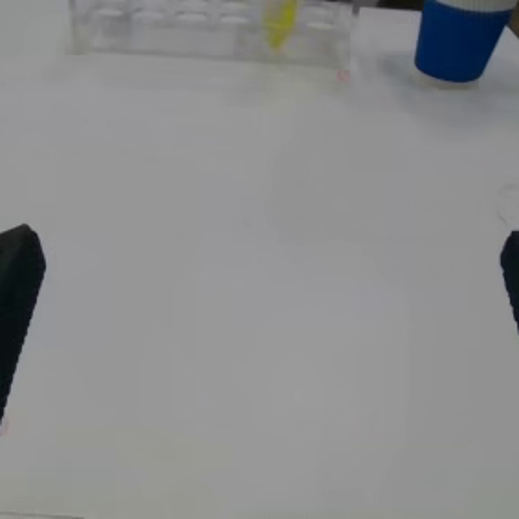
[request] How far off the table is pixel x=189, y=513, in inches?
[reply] 0.0 in.
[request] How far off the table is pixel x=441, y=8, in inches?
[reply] 2.4 in.
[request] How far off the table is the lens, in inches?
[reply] 8.8 in.
